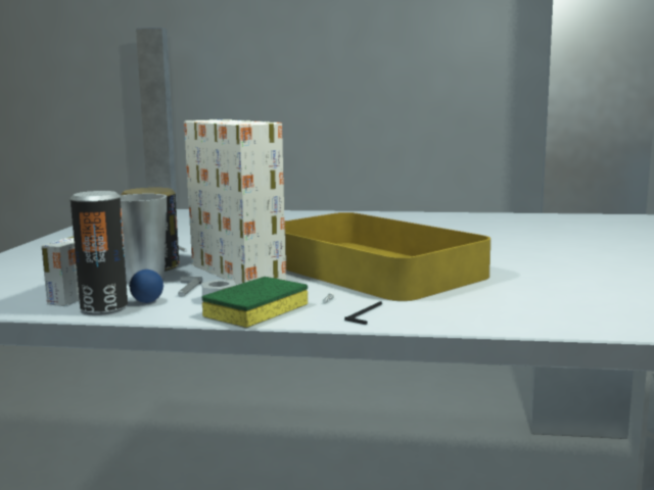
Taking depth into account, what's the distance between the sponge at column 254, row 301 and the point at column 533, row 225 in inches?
about 27.8 inches
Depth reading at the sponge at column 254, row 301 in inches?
about 30.1 inches
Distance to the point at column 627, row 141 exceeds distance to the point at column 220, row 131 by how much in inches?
about 46.1 inches
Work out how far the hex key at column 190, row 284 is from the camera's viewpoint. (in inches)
about 35.5 inches
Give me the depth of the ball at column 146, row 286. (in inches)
about 32.7 inches
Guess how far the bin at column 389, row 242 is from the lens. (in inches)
about 42.8 inches
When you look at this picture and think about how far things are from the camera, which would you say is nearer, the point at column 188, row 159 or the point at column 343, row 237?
the point at column 188, row 159
